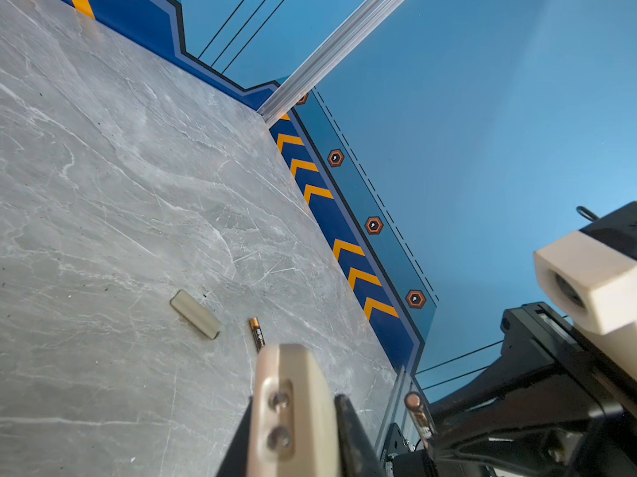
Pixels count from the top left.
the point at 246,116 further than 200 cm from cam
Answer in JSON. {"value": false}
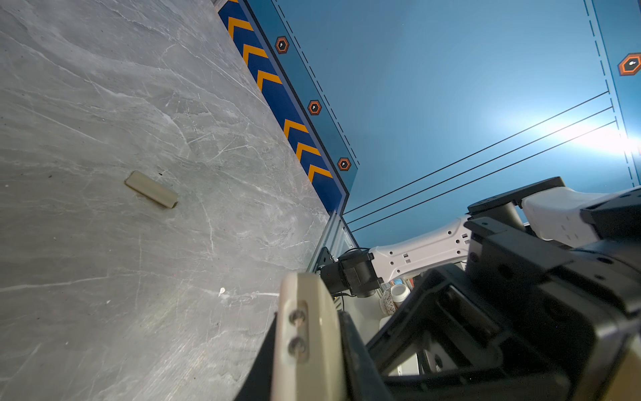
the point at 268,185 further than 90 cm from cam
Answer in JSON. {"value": false}
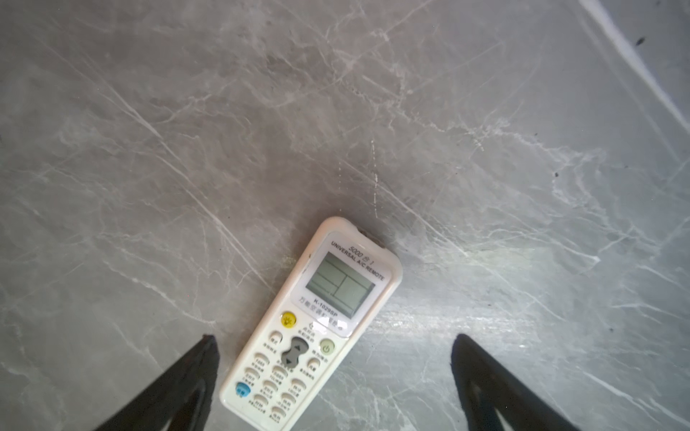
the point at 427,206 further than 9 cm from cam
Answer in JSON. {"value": true}
